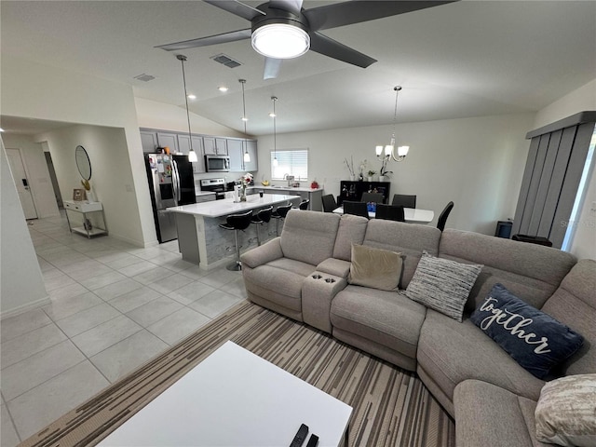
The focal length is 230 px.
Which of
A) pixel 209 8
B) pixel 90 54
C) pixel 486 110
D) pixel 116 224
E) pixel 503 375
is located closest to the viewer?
pixel 503 375

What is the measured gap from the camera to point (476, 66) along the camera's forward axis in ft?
8.77

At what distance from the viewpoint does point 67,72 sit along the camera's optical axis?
3240mm

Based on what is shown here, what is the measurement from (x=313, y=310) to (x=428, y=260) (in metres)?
1.15

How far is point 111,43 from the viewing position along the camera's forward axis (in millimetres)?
2621

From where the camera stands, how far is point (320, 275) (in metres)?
2.34

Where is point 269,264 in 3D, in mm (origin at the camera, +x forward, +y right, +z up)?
(2721, -338, -482)

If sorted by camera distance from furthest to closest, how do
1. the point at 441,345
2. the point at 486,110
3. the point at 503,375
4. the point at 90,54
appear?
the point at 486,110 → the point at 90,54 → the point at 441,345 → the point at 503,375

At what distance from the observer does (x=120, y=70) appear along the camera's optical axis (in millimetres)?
3299

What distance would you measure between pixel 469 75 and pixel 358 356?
3641mm

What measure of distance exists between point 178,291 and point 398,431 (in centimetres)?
272

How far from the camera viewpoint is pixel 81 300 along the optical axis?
282 cm

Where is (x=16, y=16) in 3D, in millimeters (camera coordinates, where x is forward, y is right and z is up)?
(2102, -2590, 1905)

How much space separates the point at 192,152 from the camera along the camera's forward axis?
3529mm

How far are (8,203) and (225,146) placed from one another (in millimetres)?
4592

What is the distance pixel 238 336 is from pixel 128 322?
4.06 feet

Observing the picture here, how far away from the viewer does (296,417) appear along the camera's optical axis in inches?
44.8

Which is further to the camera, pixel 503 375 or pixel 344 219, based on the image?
pixel 344 219

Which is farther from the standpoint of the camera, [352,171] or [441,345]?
[352,171]

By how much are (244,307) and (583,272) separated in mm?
2810

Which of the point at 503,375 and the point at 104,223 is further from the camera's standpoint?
the point at 104,223

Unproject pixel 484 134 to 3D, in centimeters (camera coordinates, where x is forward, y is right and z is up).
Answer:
(455, 371, 177)

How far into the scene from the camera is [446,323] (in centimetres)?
170
